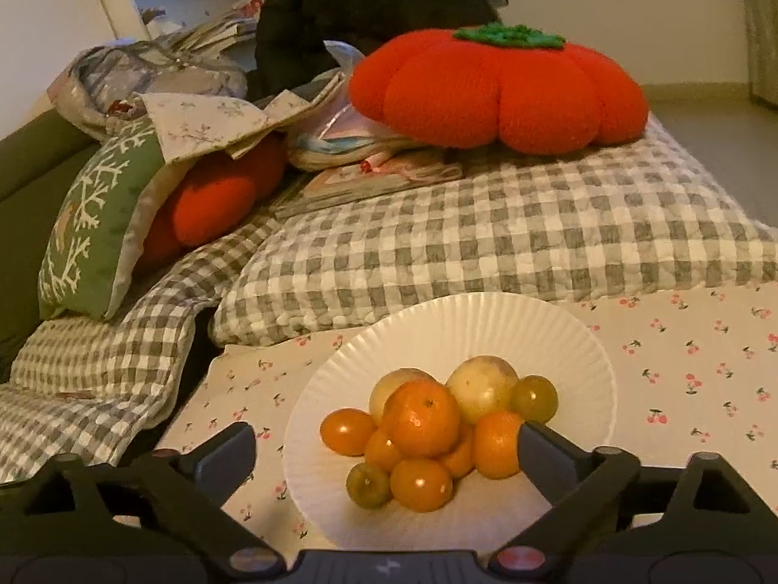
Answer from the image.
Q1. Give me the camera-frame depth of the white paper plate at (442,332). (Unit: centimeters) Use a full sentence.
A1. The z-distance from the camera to the white paper plate at (442,332) is 34.4 centimeters.

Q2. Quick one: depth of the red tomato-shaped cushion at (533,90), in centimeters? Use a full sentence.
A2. The red tomato-shaped cushion at (533,90) sits 39.1 centimeters from the camera.

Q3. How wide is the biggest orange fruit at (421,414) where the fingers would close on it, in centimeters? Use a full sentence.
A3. The biggest orange fruit at (421,414) is approximately 4.1 centimeters in width.

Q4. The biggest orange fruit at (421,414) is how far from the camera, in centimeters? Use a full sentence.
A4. From the viewpoint of this photo, the biggest orange fruit at (421,414) is 22.9 centimeters away.

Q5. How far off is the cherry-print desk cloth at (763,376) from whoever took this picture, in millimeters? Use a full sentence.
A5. The camera is separated from the cherry-print desk cloth at (763,376) by 236 millimeters.

